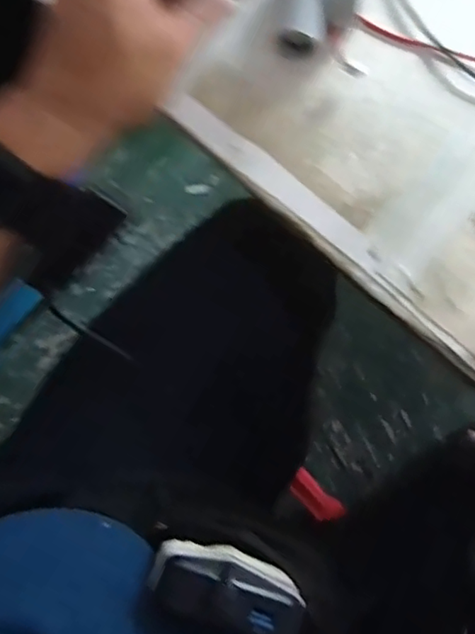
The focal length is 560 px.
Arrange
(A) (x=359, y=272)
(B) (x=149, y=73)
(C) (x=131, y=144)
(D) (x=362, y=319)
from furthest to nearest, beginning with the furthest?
1. (C) (x=131, y=144)
2. (D) (x=362, y=319)
3. (A) (x=359, y=272)
4. (B) (x=149, y=73)

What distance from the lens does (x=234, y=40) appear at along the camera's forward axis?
15.07 inches

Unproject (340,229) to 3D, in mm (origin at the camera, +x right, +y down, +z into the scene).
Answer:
(70, -59, 371)

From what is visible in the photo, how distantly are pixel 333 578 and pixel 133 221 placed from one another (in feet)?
3.089

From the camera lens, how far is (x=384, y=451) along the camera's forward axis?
104.4 centimetres

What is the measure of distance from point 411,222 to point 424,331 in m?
0.073

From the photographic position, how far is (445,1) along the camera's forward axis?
387mm

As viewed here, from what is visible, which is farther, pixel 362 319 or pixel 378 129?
pixel 362 319

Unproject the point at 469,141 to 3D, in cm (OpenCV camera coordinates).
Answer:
(16.2, -12.2, 36.8)

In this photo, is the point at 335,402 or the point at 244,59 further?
the point at 335,402

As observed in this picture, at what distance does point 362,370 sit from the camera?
1.056 metres

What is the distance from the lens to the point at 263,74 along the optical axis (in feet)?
1.258

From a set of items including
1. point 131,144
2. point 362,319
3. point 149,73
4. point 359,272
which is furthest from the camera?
point 131,144

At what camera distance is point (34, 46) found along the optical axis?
297mm

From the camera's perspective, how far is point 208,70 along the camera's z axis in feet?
1.237

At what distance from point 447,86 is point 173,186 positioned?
85.0cm

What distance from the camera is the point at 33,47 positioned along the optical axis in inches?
11.70

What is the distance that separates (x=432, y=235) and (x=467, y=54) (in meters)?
0.145

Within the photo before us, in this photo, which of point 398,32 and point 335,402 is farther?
point 335,402

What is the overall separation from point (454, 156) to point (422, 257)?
78 mm

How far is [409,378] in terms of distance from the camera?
1.035 metres

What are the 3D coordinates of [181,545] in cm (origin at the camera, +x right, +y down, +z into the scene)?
(-2.8, 11.7, 32.1)

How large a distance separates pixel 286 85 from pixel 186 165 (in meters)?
0.807
